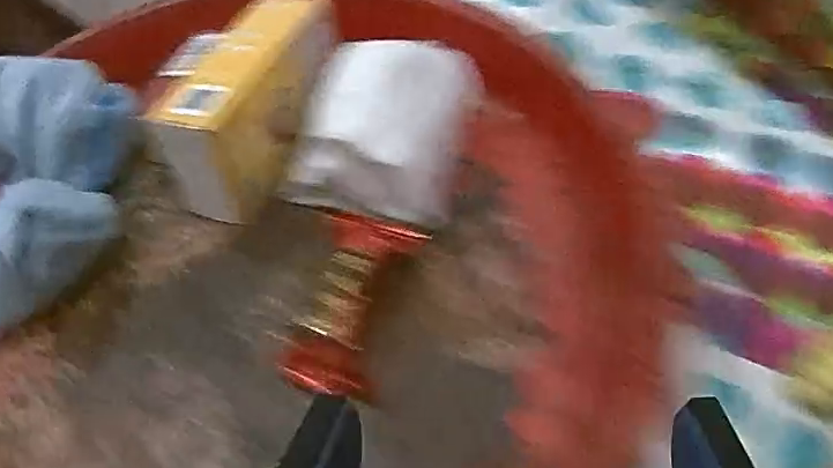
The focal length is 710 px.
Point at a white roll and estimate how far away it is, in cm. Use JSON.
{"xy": [391, 128], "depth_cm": 23.8}
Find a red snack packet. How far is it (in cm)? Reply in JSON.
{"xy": [350, 296], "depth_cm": 22.7}
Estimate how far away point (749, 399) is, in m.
0.21
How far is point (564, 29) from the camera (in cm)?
32.8
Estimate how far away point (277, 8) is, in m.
0.28
